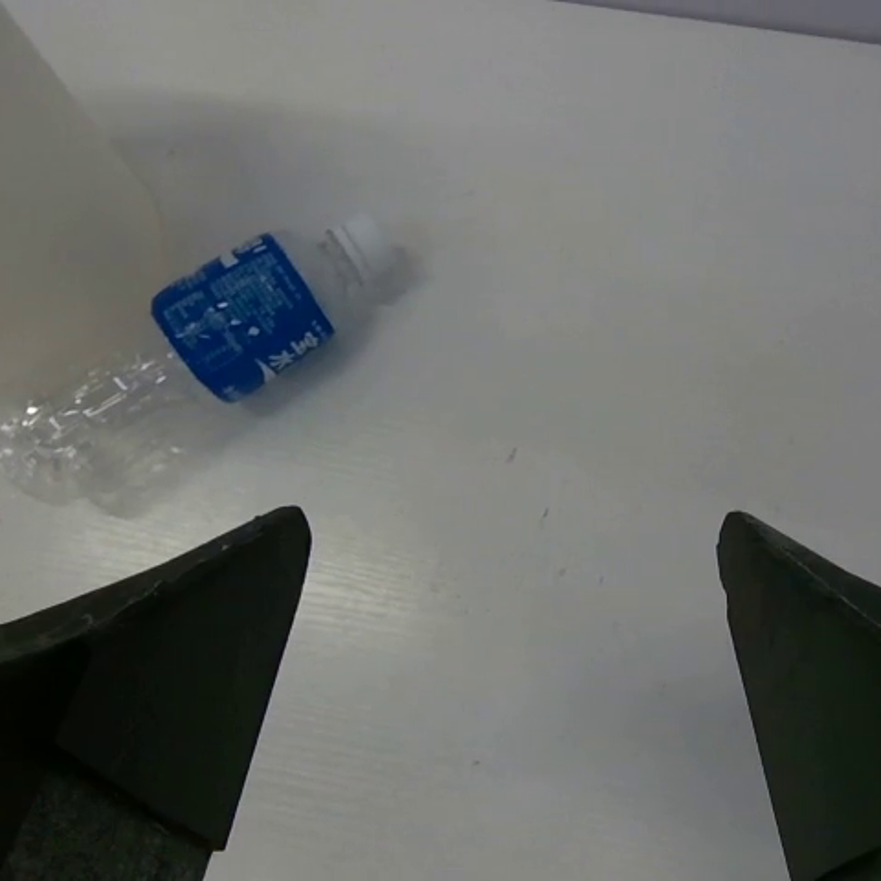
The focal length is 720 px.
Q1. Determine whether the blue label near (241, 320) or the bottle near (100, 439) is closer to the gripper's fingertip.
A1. the blue label

